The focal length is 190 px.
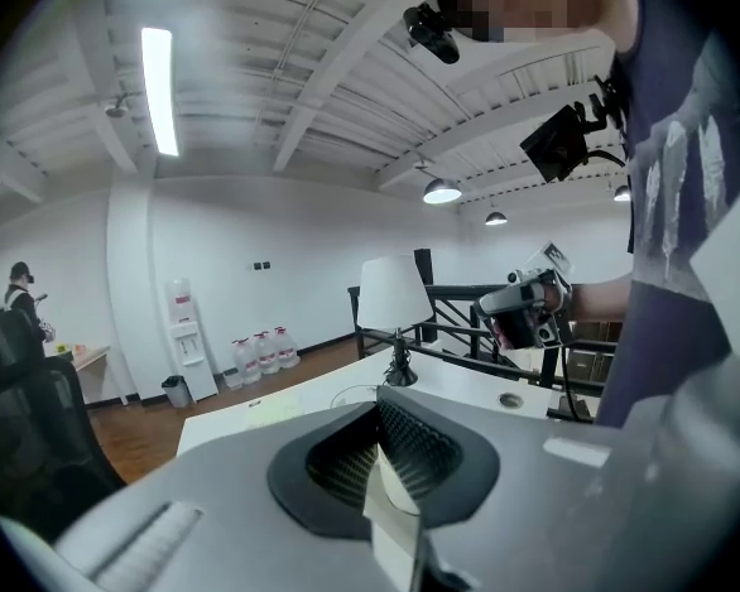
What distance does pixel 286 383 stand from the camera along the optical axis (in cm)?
193.8

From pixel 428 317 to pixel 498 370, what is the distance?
67.2cm

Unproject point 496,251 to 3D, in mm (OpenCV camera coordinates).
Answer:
(3316, -1166, 4394)

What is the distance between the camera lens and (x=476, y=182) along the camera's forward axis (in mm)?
3394

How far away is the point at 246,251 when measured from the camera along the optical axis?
216.8cm

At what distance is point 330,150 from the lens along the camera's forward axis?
2.400 metres

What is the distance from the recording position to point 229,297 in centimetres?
206.0

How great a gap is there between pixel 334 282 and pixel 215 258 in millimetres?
1652

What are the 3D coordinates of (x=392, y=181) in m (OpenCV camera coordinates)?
(0.379, -1.990, 3.000)

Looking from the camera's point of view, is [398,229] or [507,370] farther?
[398,229]

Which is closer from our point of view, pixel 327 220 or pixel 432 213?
pixel 327 220

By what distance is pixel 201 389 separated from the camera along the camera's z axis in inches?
59.97

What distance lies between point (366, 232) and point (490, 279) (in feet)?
11.899

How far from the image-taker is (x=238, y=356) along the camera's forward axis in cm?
190.5

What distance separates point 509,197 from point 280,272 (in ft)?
17.960

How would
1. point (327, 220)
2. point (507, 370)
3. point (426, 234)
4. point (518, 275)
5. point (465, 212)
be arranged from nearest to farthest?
1. point (518, 275)
2. point (507, 370)
3. point (327, 220)
4. point (426, 234)
5. point (465, 212)

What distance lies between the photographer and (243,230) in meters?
2.121

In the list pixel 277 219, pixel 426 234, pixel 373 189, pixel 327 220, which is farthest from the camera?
pixel 426 234

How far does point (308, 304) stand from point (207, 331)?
4.497 feet

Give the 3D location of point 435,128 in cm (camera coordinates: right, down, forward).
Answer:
(86.6, -226.1, 199.9)

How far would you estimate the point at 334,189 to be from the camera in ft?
9.194

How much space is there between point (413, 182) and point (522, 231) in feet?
9.686

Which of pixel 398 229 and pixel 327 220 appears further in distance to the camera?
pixel 398 229
